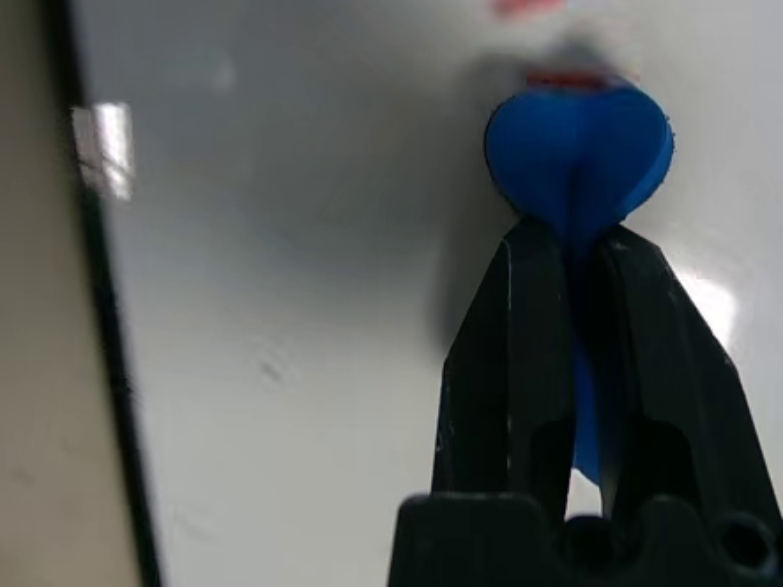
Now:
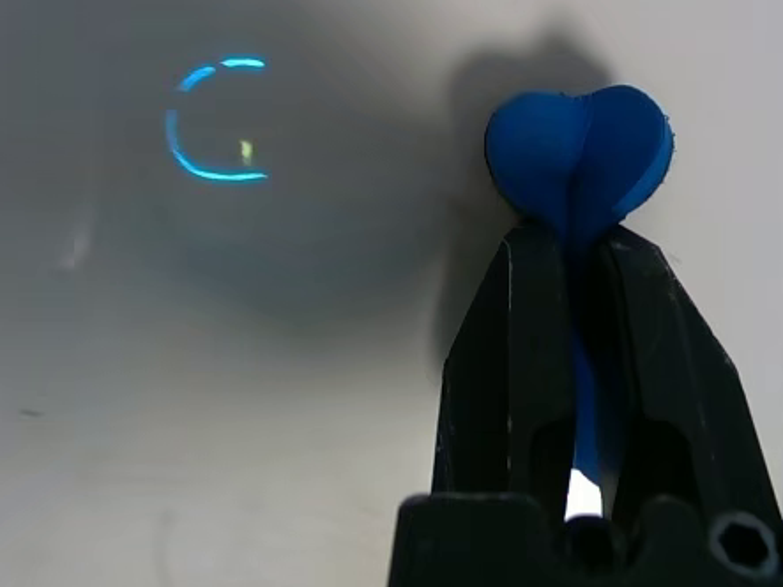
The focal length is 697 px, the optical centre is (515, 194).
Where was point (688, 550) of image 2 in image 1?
on the gripper
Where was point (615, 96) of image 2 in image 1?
on the gripper
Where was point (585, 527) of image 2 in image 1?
on the gripper
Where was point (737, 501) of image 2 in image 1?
on the gripper
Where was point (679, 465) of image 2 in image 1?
on the gripper
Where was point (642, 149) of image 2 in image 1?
on the gripper
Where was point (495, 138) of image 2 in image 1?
on the gripper
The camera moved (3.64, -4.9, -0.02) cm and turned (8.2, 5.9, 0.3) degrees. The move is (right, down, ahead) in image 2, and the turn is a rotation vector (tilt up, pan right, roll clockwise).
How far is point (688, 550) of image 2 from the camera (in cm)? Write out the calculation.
In image 1: it moves with the camera, so can't triangulate
Depth ≈ 6.0 cm
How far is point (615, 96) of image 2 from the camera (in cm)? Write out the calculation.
In image 1: it moves with the camera, so can't triangulate
Depth ≈ 12.3 cm
